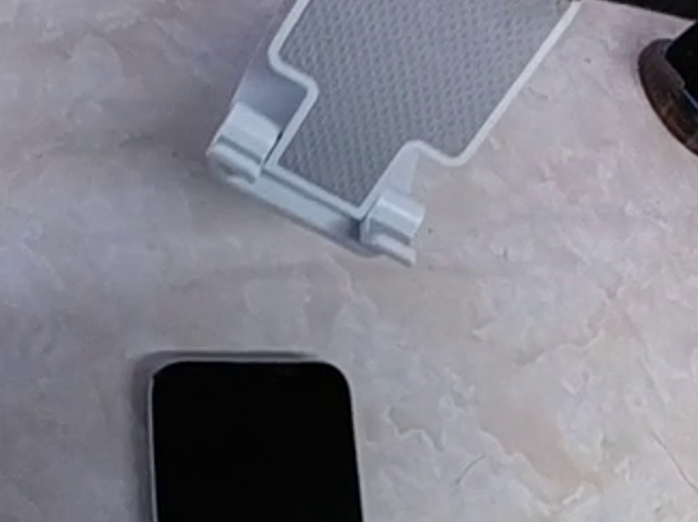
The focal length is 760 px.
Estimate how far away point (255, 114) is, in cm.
20.8
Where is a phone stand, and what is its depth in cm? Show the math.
Position in the image: (390, 67)
Opposite edges: (295, 2), (489, 129)
Apparent size = sqrt((489 - 295)^2 + (129 - 2)^2) = 232 px
Actual size ≈ 6.4 cm
Distance from the camera = focal length * actual size / apparent size = 760 * 6.4 / 232 = 21.0 cm
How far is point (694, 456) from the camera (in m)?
0.328
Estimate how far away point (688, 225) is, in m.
0.387
